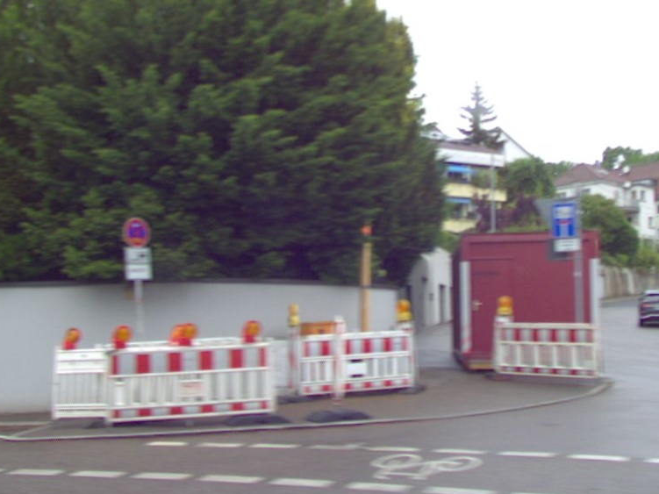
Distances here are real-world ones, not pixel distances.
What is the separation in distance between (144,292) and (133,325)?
57 centimetres

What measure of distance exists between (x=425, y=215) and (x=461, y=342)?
394 centimetres

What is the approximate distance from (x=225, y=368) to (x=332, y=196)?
16.0 feet

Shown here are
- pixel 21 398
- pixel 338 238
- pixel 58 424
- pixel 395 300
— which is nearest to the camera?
pixel 58 424

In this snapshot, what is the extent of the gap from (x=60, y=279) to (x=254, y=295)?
10.9 ft

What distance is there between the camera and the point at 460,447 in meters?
9.07

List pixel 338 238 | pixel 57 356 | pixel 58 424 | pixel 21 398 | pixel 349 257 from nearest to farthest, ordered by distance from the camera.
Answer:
pixel 57 356, pixel 58 424, pixel 21 398, pixel 338 238, pixel 349 257

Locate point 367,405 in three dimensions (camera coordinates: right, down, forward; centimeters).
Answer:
(60, 244, 1369)

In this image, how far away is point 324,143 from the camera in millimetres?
13925

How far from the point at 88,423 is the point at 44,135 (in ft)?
14.4

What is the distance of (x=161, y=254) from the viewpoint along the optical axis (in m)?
13.7

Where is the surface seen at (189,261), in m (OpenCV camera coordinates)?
(-2.29, 0.23, 14.43)

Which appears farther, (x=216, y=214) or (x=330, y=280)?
(x=330, y=280)

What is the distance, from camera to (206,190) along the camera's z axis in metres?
13.7

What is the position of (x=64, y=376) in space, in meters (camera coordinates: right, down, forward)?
(-4.36, 2.08, 14.29)

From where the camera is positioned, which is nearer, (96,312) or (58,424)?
(58,424)

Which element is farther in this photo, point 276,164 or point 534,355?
point 534,355

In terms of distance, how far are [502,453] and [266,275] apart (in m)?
7.27

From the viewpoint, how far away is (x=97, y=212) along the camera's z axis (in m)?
13.6

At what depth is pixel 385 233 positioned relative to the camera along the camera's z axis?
692 inches

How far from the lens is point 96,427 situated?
11489mm

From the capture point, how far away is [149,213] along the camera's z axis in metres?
13.5

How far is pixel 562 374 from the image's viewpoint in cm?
1630
